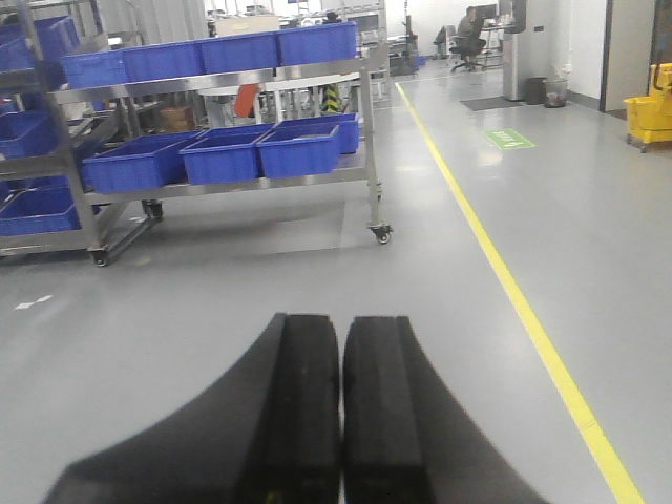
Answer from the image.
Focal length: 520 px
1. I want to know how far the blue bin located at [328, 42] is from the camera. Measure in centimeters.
Estimated at 230.9 centimeters.
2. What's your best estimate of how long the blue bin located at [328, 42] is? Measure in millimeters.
It's 346 millimeters long.
